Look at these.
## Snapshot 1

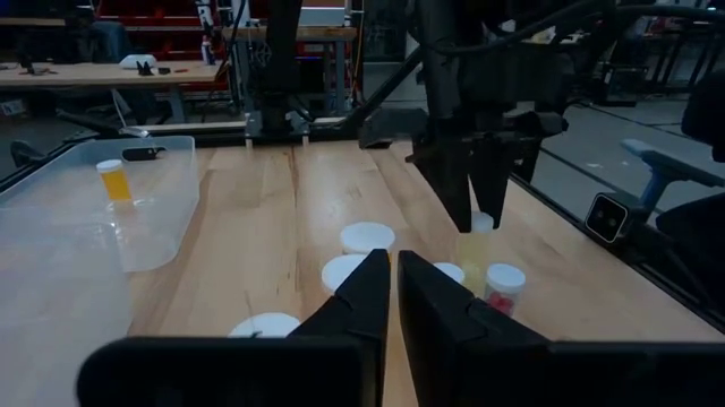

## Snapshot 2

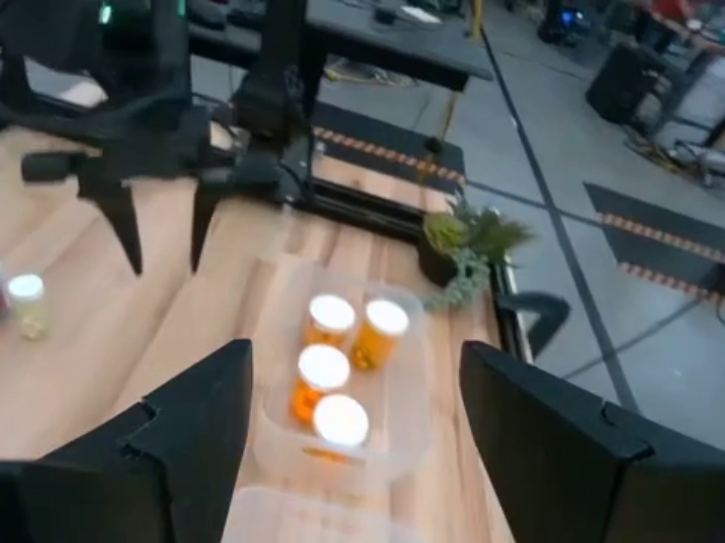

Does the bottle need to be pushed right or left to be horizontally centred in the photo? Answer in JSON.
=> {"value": "right"}
